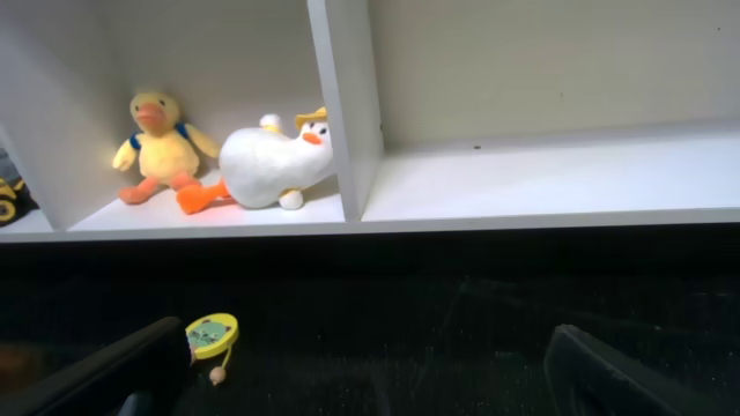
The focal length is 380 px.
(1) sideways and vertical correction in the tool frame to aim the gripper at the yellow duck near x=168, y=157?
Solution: Shift 23.0 cm left and 7.3 cm down.
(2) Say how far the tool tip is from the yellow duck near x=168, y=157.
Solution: It measures 40.2 cm.
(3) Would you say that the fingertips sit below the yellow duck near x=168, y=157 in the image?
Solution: Yes.
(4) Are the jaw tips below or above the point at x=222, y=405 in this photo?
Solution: The jaw tips appear above the point at x=222, y=405 in the photo.
